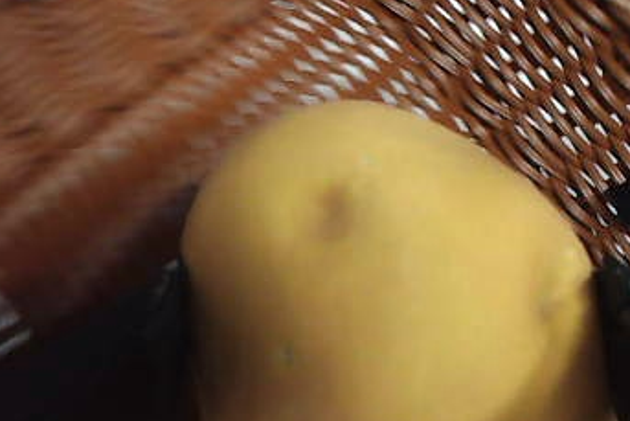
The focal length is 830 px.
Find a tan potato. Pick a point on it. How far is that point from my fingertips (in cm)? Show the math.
Where the fingertips would meet: pixel (395, 289), depth ≈ 13.3 cm
Tan potato: pixel (392, 322), depth ≈ 10.8 cm
Ahead = object depth - fingertip depth = 10.8 - 13.3 = -2.5 cm
Right of the fingertips ≈ 0.0 cm
Down from the fingertips ≈ -0.1 cm
Distance = √(ahead² + right² + down²) = √((-2.5)² + 0.0² + (-0.1)²) = 2.5 cm
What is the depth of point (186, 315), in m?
0.123
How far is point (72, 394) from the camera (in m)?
0.090
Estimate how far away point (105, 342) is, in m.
0.102
